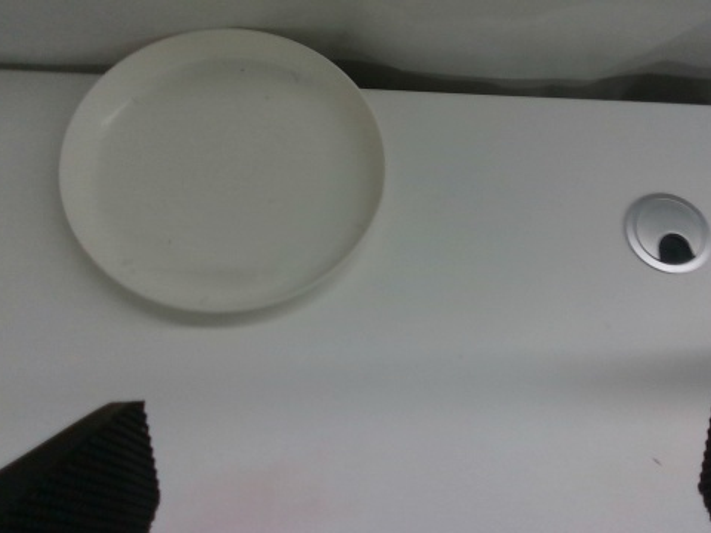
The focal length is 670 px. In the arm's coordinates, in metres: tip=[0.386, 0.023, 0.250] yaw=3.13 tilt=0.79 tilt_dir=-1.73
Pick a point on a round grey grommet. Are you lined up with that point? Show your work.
Round grey grommet: pixel (667, 227)
Going straight down, the gripper lands at: (346, 531)
Gap right in the image ≈ 0.197 m
Gap up in the image ≈ 0.183 m
Image right, in the arm's axes = (cos(yaw), sin(yaw)) = (cos(3.13), sin(3.13)) = (-1.000, 0.012)
Image up, in the arm's axes = (-sin(yaw), cos(yaw)) = (-0.012, -1.000)
Move = gap right × image right + gap up × image up = 0.197 × (-1.000, 0.012) + 0.183 × (-0.012, -1.000) = (-0.199, -0.181) m
New position = tip + move = (0.386, 0.023) + (-0.199, -0.181) = (0.187, -0.158) m
Distance to move = √((-0.199)² + (-0.181)²) = 0.269 m
Lined up (within 0.02 m)? 0.269 ≥ 0.02, so no
